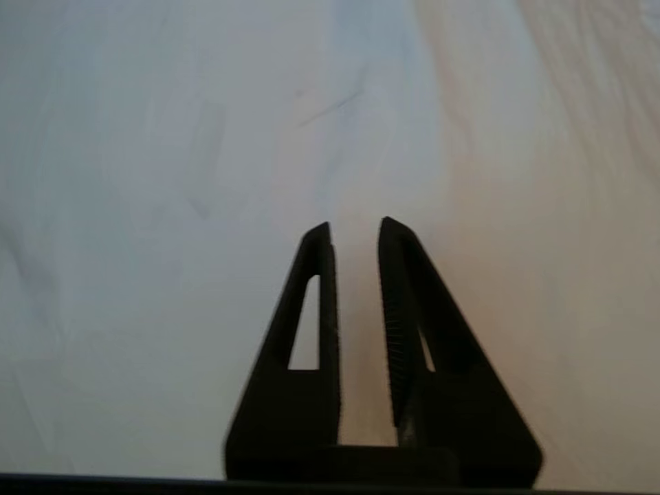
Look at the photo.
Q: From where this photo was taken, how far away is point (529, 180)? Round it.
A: 8 in
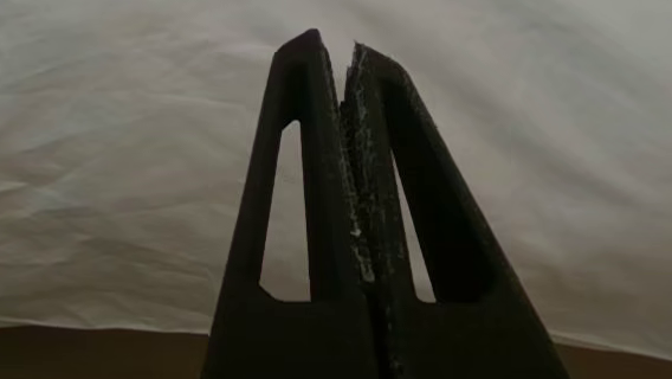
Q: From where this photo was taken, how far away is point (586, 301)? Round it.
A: 17 in
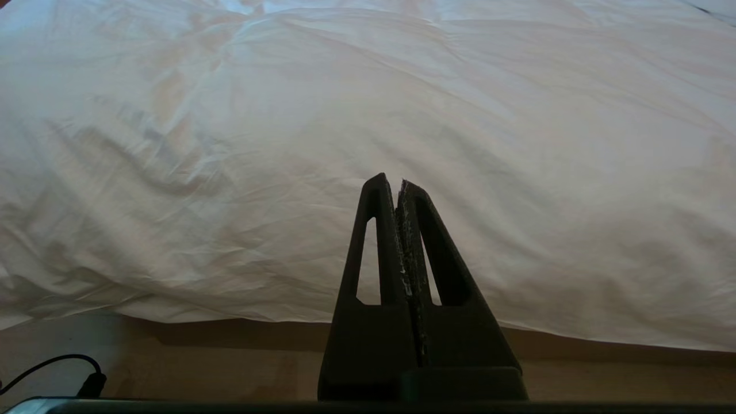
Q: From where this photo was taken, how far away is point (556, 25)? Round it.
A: 25 in
